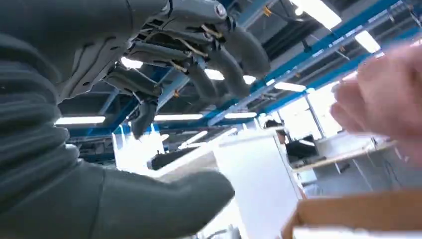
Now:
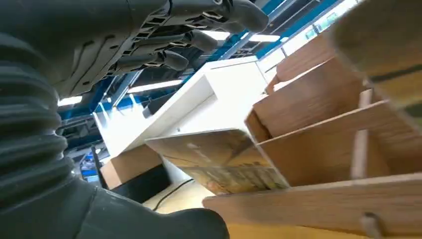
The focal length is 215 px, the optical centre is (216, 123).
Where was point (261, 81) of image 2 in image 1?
[276, 160]
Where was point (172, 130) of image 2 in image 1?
hidden
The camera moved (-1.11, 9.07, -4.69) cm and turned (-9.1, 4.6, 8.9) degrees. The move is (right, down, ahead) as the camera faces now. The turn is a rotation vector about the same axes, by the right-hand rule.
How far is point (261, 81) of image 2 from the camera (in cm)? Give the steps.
Match in image 1: (276, 160)
Lens distortion: small
Corrected for the turn = (276, 160) rotated by (9.1, -4.6, -8.9) degrees = (259, 117)
Disparity in y = 117 - 81 = 36 px
Pixels from centre = 117 - 123 = -6 px
Depth = (focal length * move down - pixels from centre * move ahead) / disparity = (215 * 9.07 - (-6) * (-4.69)) / 36 = (1950.05 - 28.14) / 36 = 1921.91 / 36 = 53.4 cm
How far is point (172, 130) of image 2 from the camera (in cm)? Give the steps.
Match in image 1: hidden, so can't triangulate
Estimated depth: about 85.1 cm
